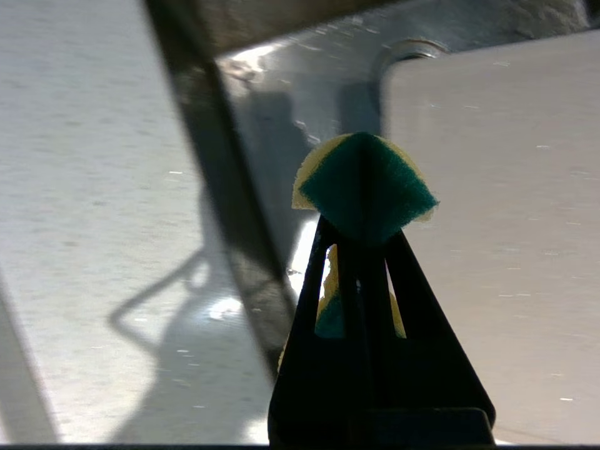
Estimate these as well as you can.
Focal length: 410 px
Q: What is the Euclidean distance between point [7, 68] and point [190, 299]?
[A] 398 millimeters
[B] 217 millimeters
A: B
Q: If you measured straight from point [74, 395] to point [259, 357] with a ruler, what would you get?
[A] 65 millimeters
[B] 139 millimeters
[C] 95 millimeters
[D] 203 millimeters
A: B
Q: What's the z-distance of point [259, 357] from the camera?
[A] 500 millimeters
[B] 306 millimeters
A: B
Q: depth from camera for point [135, 36]
[A] 642 millimeters
[B] 311 millimeters
A: B
Q: Tell me if point [190, 299] is nearer to the camera than 600 millimeters.
[A] Yes
[B] No
A: A
Q: Estimate the distance between the camera and point [37, 157].
[A] 3178 millimeters
[B] 310 millimeters
[C] 1463 millimeters
[D] 674 millimeters
A: B
Q: Is it more than 800 millimeters from the camera to point [59, 276]?
[A] No
[B] Yes
A: A
Q: Tell me how far into the scene point [7, 68] sits, measured from the camera.
[A] 563 millimeters
[B] 170 millimeters
[C] 94 millimeters
[D] 310 millimeters
A: D
